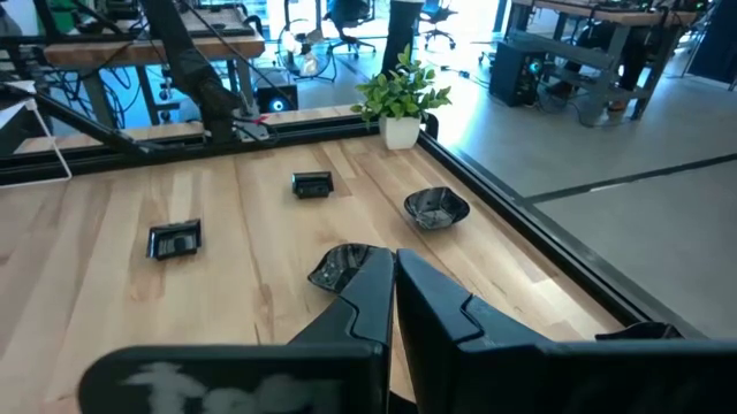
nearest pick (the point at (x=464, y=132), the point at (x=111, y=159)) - the point at (x=111, y=159)
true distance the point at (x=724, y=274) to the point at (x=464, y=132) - 177 centimetres
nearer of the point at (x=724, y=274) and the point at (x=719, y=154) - the point at (x=724, y=274)
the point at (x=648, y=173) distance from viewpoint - 248 centimetres
